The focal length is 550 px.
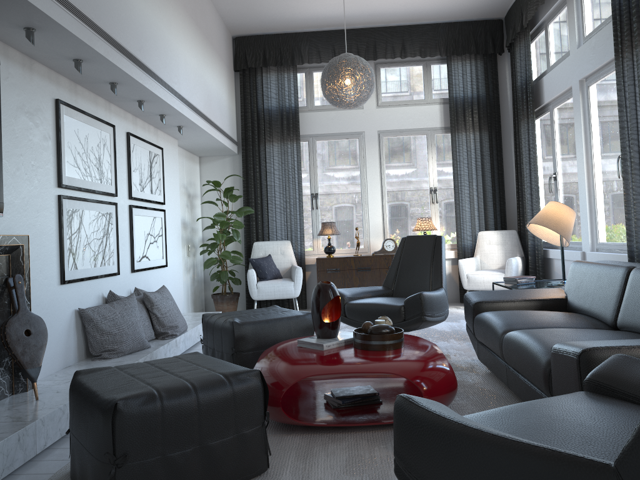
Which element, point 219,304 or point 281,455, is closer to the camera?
point 281,455

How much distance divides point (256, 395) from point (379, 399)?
97 cm

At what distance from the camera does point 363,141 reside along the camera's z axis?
6663mm

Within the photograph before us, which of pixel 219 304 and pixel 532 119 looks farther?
pixel 219 304

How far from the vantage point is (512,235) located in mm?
6117

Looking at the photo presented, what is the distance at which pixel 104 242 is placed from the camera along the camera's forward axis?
12.4 ft

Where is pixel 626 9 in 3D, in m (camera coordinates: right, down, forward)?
(2.06, -1.40, 3.71)

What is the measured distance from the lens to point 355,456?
81.8 inches

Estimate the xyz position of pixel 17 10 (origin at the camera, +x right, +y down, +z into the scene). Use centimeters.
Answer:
(-132, -90, 241)

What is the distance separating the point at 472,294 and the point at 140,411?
2.42 metres

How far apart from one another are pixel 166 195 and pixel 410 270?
7.81 ft

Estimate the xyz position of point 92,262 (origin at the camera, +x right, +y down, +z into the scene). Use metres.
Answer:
(-1.47, 0.29, 3.59)

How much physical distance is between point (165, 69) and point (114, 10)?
88 cm

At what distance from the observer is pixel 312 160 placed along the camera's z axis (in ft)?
21.9

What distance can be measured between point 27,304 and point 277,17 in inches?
175

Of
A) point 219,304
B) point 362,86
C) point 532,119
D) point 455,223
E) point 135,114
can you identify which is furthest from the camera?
point 455,223

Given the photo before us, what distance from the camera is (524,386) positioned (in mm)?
2470

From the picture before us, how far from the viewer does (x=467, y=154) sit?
6.44 meters

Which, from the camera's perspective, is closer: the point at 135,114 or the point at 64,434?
the point at 64,434

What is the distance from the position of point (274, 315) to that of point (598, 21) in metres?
3.52

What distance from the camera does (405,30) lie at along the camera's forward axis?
6505 millimetres

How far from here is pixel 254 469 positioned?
1.94m

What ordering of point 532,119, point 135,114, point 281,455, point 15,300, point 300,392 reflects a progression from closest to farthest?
point 281,455
point 15,300
point 300,392
point 135,114
point 532,119
